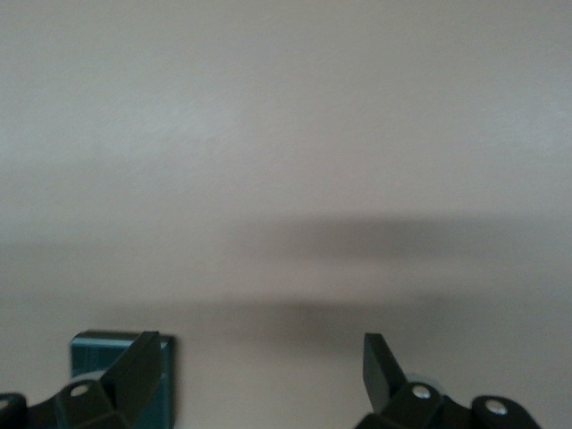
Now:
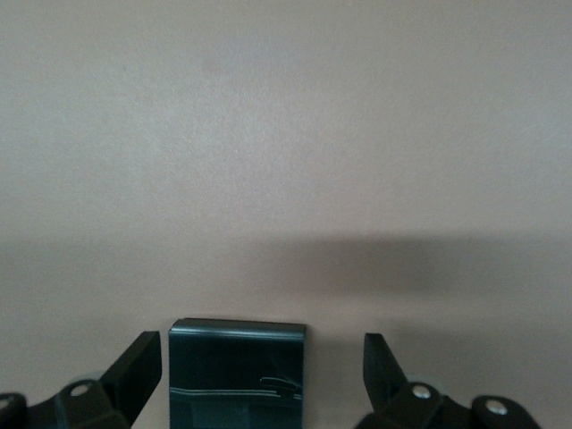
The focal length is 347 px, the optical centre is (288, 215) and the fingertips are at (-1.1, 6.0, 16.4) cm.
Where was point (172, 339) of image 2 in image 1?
[78, 348]
